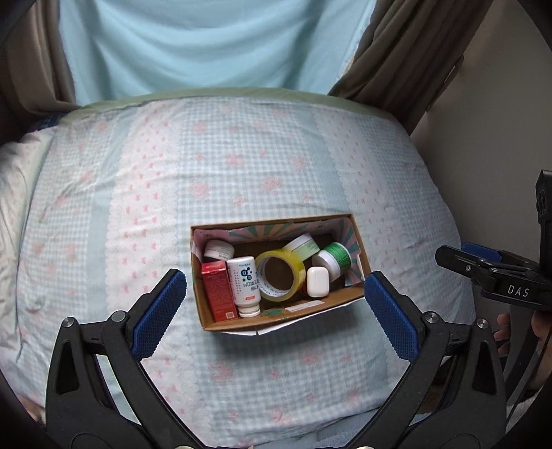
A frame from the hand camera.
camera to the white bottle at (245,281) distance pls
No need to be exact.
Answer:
Approx. 34cm.
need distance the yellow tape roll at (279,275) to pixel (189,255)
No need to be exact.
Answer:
Approx. 19cm.
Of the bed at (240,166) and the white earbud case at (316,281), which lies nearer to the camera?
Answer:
The white earbud case.
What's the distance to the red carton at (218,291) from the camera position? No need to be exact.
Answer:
Approx. 33cm.
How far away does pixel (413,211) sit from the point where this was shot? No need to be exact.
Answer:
Approx. 59cm.
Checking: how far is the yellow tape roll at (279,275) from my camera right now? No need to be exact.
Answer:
Approx. 43cm.
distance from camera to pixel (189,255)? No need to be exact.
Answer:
Approx. 40cm.
